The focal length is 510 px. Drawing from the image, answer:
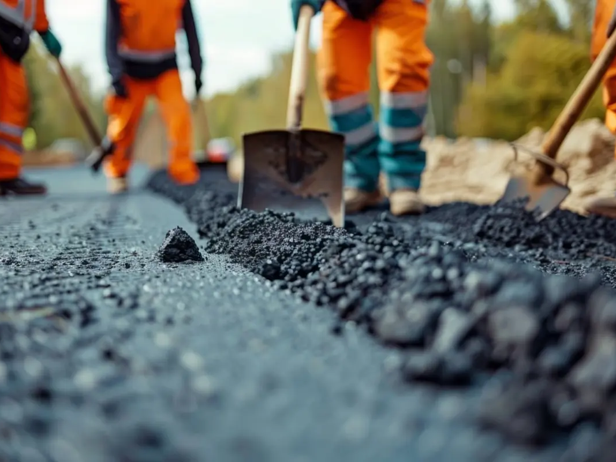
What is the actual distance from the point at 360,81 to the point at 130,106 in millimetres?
2369

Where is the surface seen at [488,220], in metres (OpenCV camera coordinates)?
(0.76, -0.04, 2.16)

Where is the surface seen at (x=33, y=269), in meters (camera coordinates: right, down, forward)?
(-0.73, 0.10, 1.32)

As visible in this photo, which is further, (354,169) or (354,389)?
(354,169)

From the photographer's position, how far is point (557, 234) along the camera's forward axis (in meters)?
2.10

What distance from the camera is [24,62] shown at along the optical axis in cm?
1199

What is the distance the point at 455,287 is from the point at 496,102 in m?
7.54

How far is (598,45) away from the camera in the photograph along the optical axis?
2.35 m

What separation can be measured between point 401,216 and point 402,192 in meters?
0.14

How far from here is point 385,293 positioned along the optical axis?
980 mm

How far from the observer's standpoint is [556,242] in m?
2.03

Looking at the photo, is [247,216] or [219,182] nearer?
[247,216]

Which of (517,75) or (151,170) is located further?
(151,170)

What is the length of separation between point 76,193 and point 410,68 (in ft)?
11.2

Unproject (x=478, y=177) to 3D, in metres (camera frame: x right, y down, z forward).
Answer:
(1.80, -0.57, 5.40)

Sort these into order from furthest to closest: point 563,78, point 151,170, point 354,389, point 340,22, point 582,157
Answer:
point 151,170, point 563,78, point 582,157, point 340,22, point 354,389

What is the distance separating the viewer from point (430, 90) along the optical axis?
11.6 metres

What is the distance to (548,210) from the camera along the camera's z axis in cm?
219

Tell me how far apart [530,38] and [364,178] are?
5.11 m

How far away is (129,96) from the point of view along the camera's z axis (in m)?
4.23

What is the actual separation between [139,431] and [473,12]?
12.5 m

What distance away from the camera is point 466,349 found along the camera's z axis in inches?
28.7

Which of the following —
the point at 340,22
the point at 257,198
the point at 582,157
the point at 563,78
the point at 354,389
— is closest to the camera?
the point at 354,389
